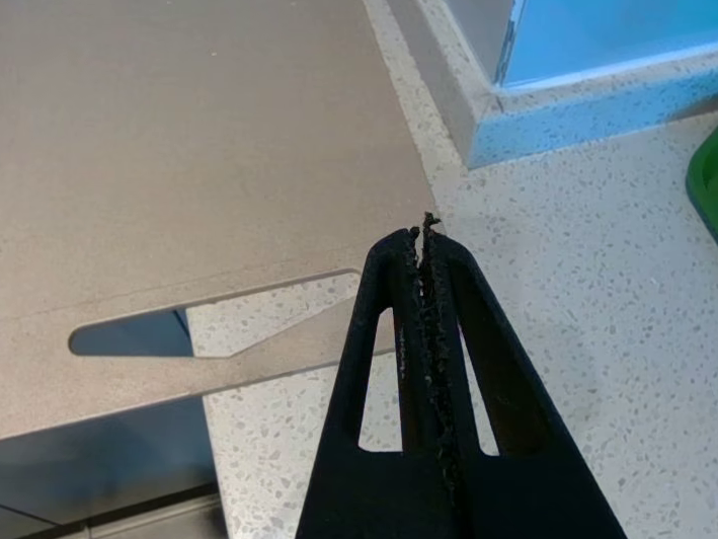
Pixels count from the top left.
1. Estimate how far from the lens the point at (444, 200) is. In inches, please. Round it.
About 14 inches.
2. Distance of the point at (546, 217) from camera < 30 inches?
Yes
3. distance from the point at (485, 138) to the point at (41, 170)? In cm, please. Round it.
Straight line: 25 centimeters.
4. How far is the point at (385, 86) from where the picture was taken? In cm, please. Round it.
I'd estimate 40 centimeters.
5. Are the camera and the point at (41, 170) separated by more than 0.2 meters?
Yes
